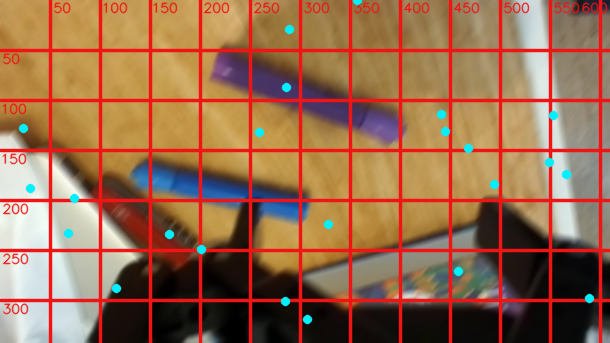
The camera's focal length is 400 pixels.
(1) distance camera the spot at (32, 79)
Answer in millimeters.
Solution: 251mm
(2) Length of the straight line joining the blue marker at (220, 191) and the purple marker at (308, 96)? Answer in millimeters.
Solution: 91mm
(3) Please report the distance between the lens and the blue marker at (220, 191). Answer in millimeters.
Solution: 276mm
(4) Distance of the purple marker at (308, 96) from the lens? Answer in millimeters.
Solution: 242mm
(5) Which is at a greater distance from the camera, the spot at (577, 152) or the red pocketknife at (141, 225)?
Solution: the spot at (577, 152)
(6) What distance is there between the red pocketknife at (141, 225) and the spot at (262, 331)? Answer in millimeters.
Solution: 212mm
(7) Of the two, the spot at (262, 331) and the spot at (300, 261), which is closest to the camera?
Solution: the spot at (262, 331)
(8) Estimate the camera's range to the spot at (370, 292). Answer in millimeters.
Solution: 325mm
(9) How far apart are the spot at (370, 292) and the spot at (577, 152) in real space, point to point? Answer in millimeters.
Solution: 1068mm
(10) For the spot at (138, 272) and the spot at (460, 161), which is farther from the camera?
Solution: the spot at (460, 161)
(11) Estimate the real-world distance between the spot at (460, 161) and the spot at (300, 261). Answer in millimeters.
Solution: 142mm
